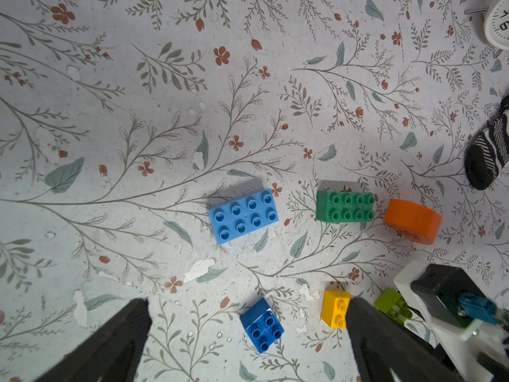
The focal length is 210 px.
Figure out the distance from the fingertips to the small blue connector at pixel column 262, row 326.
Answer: From the fingertips, the distance to the small blue connector at pixel column 262, row 326 comes to 14.3 cm.
